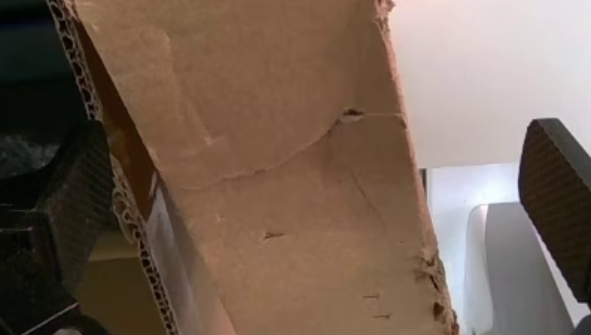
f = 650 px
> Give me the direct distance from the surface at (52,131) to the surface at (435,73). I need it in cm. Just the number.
25.3
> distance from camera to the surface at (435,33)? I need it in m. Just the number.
0.415
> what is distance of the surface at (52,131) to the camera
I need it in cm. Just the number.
40.5
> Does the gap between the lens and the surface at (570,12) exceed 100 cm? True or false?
False
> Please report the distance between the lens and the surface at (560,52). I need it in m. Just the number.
0.423
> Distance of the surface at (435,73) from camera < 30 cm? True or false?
False
